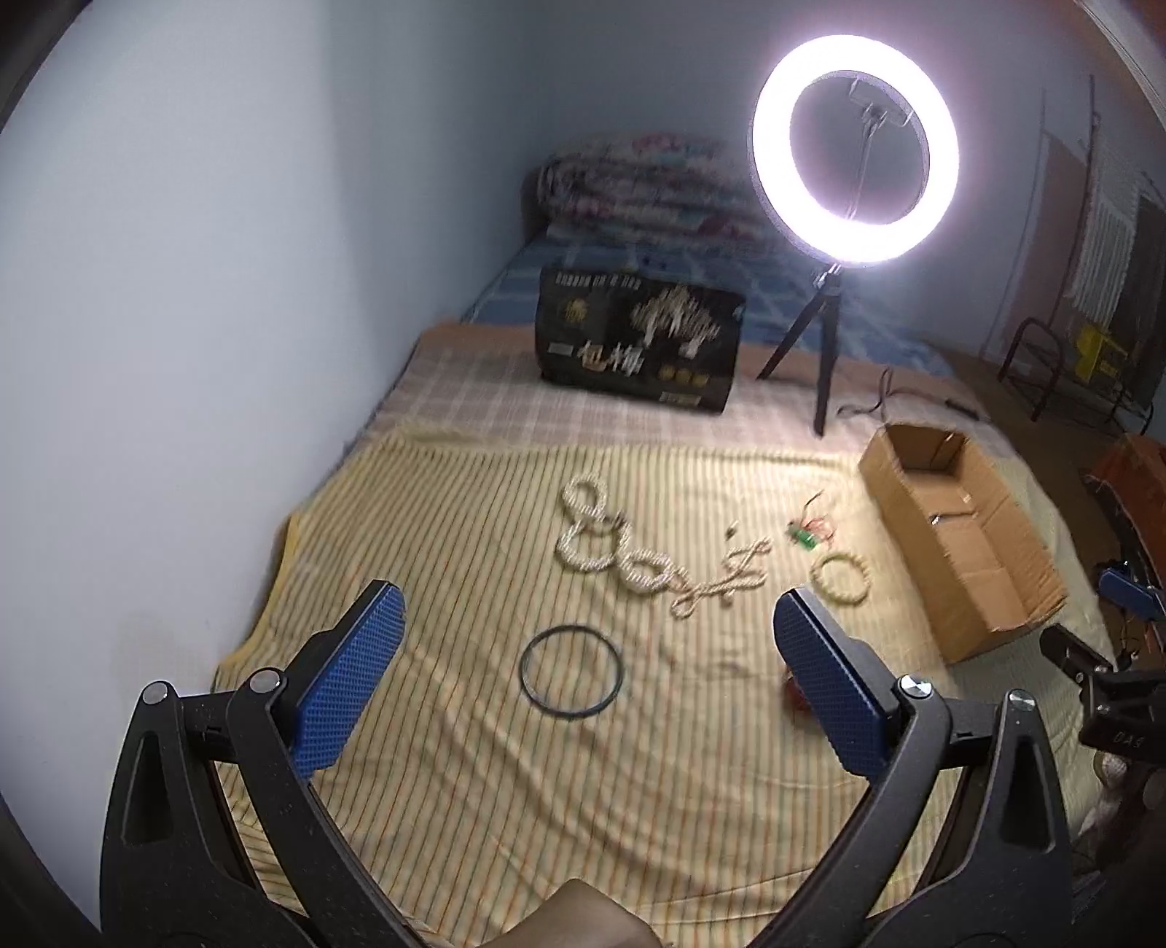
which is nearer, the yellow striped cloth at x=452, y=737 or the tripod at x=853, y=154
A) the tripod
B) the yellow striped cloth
B
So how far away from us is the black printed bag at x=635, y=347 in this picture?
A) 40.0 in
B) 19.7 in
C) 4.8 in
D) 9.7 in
B
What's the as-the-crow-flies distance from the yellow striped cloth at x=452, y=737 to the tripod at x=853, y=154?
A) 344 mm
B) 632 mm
B
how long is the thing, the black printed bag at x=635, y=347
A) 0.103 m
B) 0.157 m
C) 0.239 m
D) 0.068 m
C
